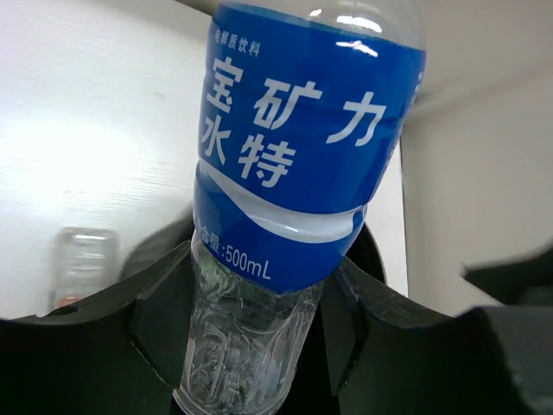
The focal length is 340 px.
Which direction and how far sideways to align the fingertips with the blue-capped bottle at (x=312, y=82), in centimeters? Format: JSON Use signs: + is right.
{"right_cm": 1.4}

